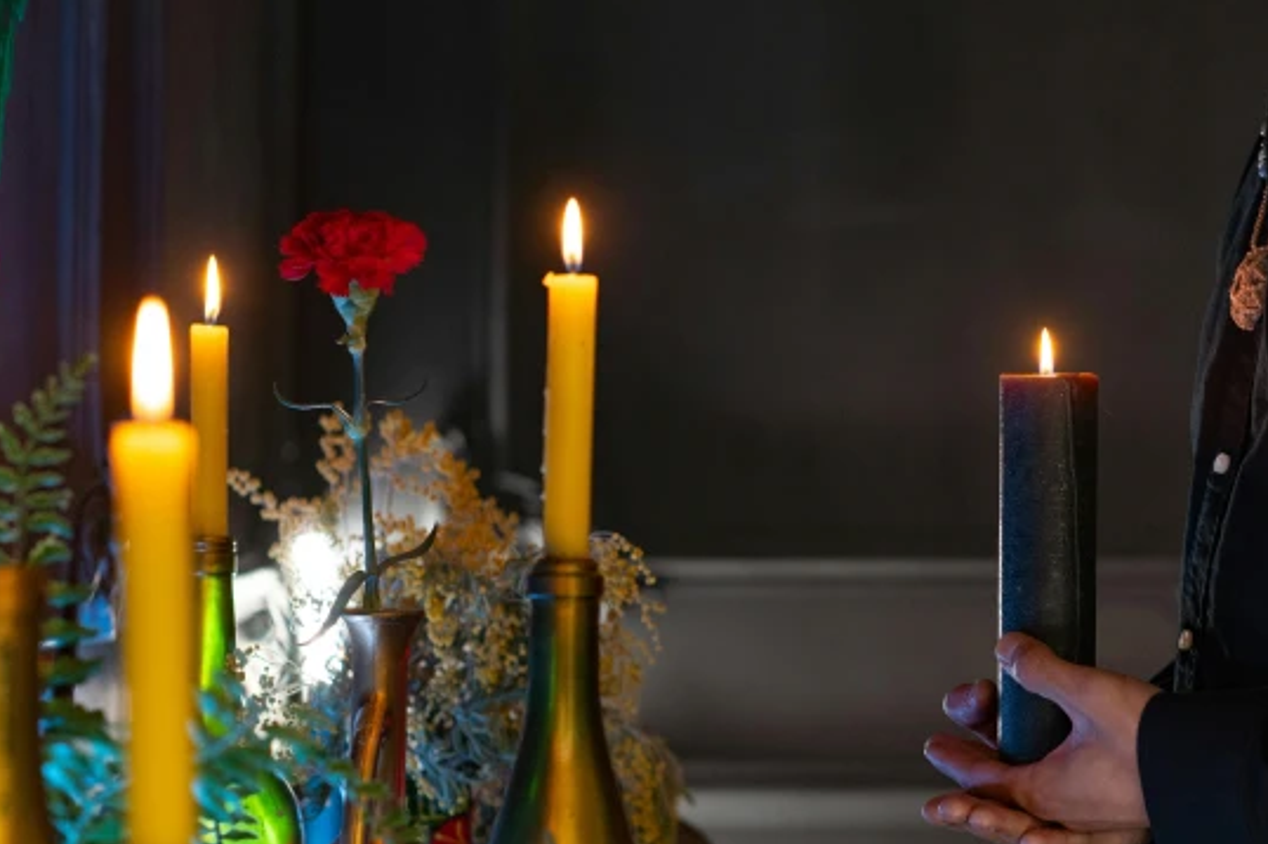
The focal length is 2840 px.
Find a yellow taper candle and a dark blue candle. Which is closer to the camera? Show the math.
Yellow taper candle: at (156, 597), depth ≈ 88.2 cm
Dark blue candle: at (1045, 538), depth ≈ 130.6 cm
Compare the depths: 88.2 < 130.6
Closer to the camera: yellow taper candle
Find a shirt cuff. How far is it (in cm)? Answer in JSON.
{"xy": [1210, 769], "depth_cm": 130.1}
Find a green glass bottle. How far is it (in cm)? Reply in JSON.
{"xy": [220, 661], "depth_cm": 135.9}
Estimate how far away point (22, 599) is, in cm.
95.8
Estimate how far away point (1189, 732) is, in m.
1.310
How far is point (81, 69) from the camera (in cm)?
195.2
